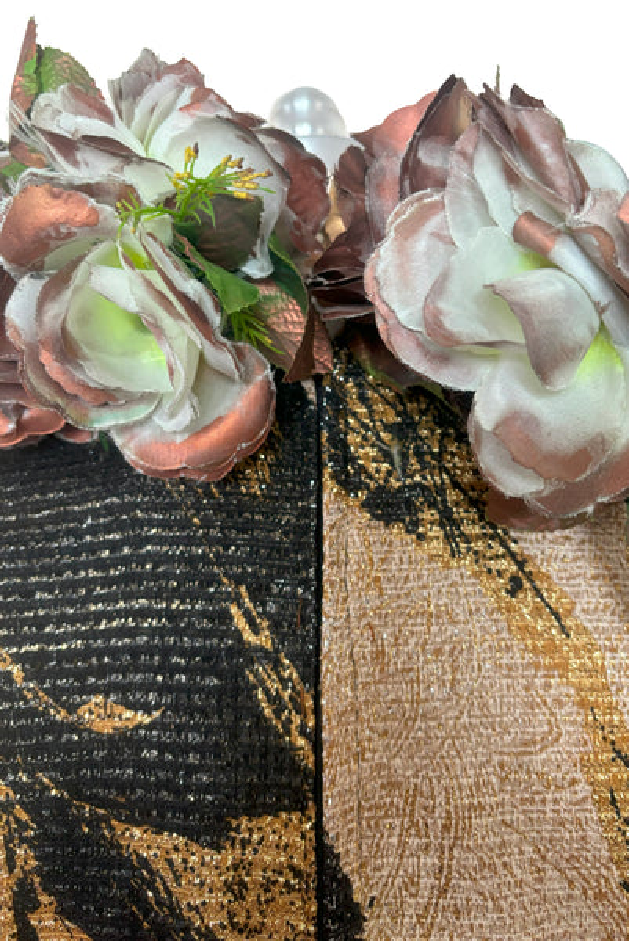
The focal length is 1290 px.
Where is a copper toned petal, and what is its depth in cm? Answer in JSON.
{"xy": [209, 438], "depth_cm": 29.6}
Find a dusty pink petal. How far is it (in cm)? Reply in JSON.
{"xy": [411, 292], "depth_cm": 27.6}
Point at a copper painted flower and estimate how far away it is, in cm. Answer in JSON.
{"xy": [167, 143], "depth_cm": 29.5}
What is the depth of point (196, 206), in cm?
28.6
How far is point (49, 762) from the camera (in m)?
0.310
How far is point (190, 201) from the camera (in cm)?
28.5
